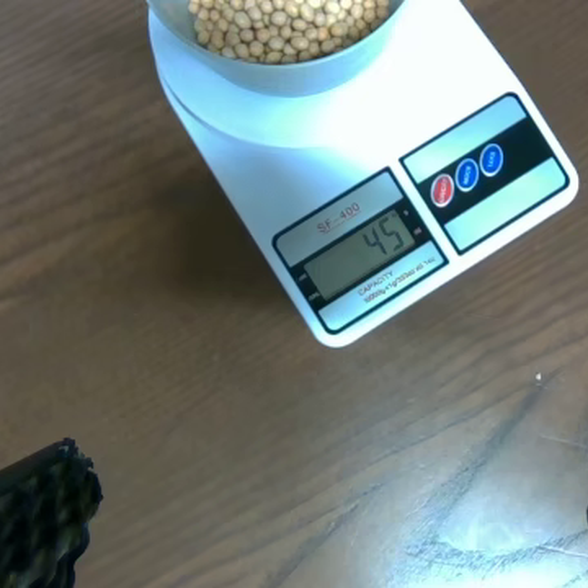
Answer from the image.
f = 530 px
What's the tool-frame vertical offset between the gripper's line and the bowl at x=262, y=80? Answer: Roughly 5.5 centimeters up.
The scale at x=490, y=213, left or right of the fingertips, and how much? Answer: Close to 7.0 centimeters right.
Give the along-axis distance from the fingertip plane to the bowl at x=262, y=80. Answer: About 16.6 centimeters.
